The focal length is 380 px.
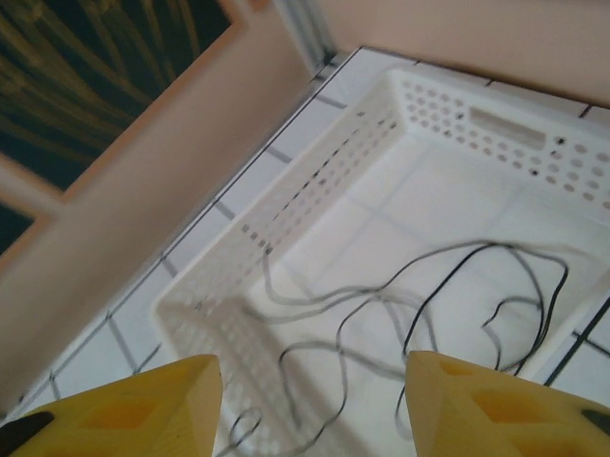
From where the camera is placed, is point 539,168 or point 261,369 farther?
point 261,369

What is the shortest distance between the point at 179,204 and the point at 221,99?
163 millimetres

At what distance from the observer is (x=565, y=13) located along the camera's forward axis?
31.4 centimetres

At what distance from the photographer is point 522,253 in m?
0.313

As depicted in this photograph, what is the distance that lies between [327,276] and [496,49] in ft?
0.941

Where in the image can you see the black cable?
(442,285)

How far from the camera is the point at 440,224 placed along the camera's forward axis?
0.356 meters

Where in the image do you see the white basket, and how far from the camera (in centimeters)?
[314, 181], 38.9 centimeters

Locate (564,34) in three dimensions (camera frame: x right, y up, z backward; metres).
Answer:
(0.222, 0.167, -0.327)

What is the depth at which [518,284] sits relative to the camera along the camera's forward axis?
302mm

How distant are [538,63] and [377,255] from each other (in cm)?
24.1

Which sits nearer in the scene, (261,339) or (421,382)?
(421,382)

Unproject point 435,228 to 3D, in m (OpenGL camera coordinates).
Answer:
(0.122, 0.000, -0.356)

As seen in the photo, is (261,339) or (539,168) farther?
(261,339)

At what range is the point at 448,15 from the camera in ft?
1.297

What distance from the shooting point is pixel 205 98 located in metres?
0.522

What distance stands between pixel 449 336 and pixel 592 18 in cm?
27.8

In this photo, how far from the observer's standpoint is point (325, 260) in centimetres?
38.9

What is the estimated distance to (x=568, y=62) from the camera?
13.50 inches
